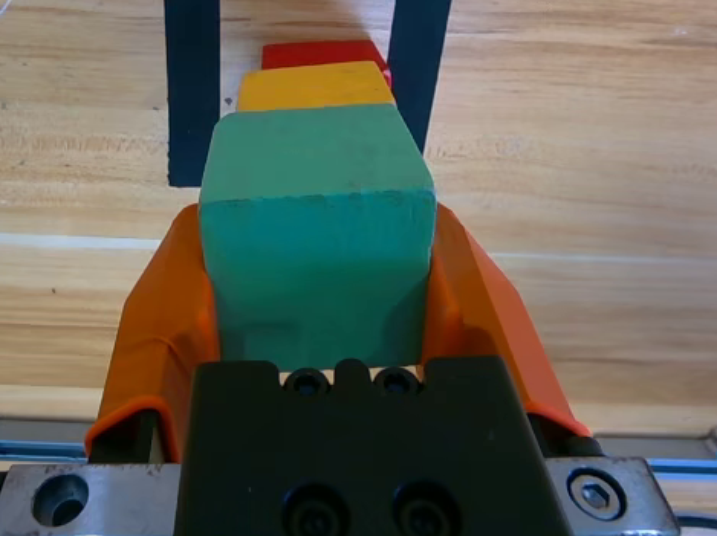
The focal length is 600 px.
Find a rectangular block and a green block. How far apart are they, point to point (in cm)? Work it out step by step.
Rectangular block: pixel (355, 83), depth ≈ 15.8 cm
Green block: pixel (317, 197), depth ≈ 10.6 cm
Offset in the image plane ≈ 3.2 cm
Depth offset = 15.8 - 10.6 = 5.2 cm
Distance = √(offset in the image plane² + depth offset²) = √(3.2² + 5.2²) = 6.1 cm
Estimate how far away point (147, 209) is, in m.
0.254
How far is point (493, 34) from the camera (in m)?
0.219
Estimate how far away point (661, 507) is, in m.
0.071
